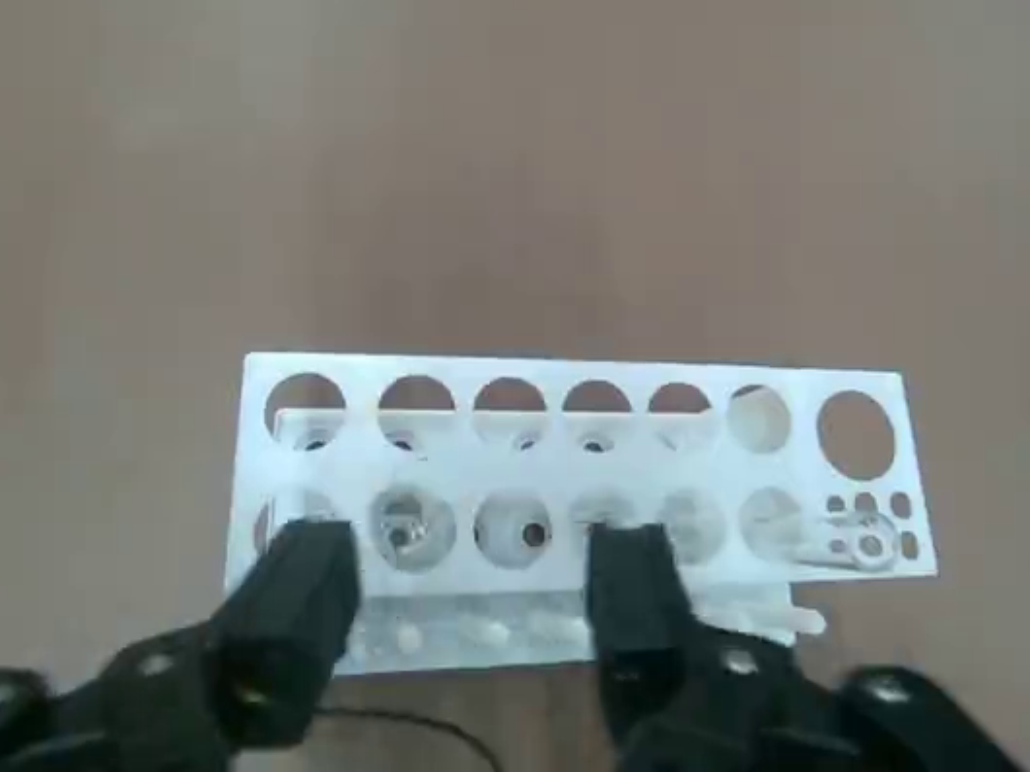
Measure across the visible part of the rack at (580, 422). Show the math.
Actual size ≈ 22.0 cm
Edges: (230, 511), (929, 531)
Apparent size = √((929 - 230)² + (531 - 511)²) = 699 px
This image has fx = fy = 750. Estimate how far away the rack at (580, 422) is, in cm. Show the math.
Distance from the camera = focal length × actual size / apparent size = 750 × 22.0 / 699 = 23.6 cm
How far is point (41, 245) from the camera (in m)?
0.306
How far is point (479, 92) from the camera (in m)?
0.372
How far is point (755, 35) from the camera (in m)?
0.423
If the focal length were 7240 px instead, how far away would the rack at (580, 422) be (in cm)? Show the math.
Distance from the camera = focal length × actual size / apparent size = 7240 × 22.0 / 699 = 227.9 cm
